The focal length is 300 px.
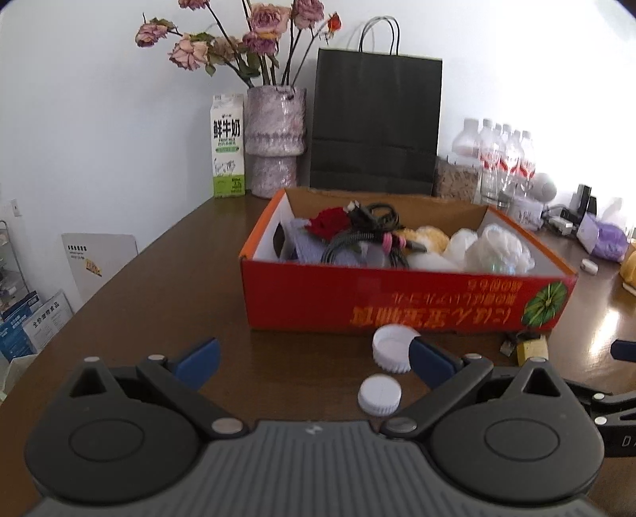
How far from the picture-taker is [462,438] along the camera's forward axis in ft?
0.165

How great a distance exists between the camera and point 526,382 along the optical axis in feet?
0.223

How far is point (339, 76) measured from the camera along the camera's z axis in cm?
50.5

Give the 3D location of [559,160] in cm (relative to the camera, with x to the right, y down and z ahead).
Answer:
(69.7, -30.1, 58.7)

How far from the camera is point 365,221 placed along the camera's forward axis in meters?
0.274

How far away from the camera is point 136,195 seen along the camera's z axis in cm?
76.9

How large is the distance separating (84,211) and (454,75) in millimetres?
1211

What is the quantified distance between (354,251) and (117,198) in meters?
0.842

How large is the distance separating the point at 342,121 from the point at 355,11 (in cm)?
30.8

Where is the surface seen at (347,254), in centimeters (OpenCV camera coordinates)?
(3.2, -1.1, 29.5)

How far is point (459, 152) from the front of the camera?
63.0 centimetres

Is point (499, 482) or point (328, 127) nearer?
point (499, 482)

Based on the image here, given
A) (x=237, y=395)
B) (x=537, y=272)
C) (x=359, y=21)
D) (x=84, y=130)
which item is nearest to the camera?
(x=237, y=395)

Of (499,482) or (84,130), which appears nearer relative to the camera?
(499,482)

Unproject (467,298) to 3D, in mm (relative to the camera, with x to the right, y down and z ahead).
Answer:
(129, 28, 227)

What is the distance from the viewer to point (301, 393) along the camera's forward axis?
0.661ft

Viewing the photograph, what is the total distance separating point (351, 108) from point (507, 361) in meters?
0.518

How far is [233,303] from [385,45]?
64.9cm

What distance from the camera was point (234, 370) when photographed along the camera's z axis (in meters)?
0.218

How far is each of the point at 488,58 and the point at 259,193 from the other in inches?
26.25

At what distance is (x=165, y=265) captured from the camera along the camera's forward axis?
0.361 meters

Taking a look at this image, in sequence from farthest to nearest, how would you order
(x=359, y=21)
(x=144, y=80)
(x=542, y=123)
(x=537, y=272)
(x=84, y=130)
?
(x=84, y=130) > (x=144, y=80) > (x=542, y=123) > (x=359, y=21) > (x=537, y=272)

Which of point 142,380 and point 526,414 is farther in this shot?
point 142,380
